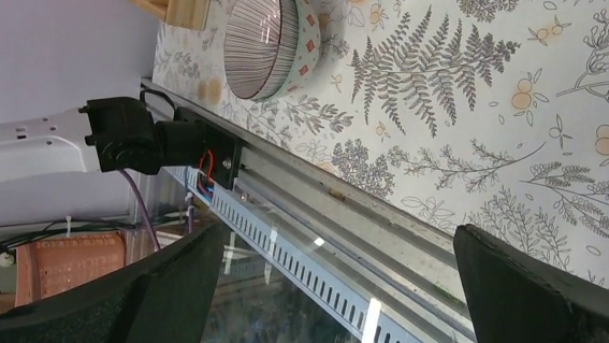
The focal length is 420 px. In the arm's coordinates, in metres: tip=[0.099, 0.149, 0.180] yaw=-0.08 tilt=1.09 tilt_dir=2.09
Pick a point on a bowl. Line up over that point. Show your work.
Bowl: at (262, 34)
Going straight down, the gripper lands at: (543, 174)
Error right in the picture ≈ -0.274 m
Error up in the picture ≈ 0.130 m
Picture right, in the arm's axes = (cos(yaw), sin(yaw)) = (cos(-0.08), sin(-0.08)) = (0.997, -0.080)
Picture up, in the arm's axes = (-sin(yaw), cos(yaw)) = (0.080, 0.997)
Move = error right · picture right + error up · picture up = -0.274 · (0.997, -0.080) + 0.130 · (0.080, 0.997) = (-0.263, 0.152) m
Goal = tip + move = (0.099, 0.149) + (-0.263, 0.152) = (-0.164, 0.301) m
Distance to move = √((-0.263)² + 0.152²) = 0.304 m
Already lined up (within 0.02 m)? 0.304 ≥ 0.02, so no
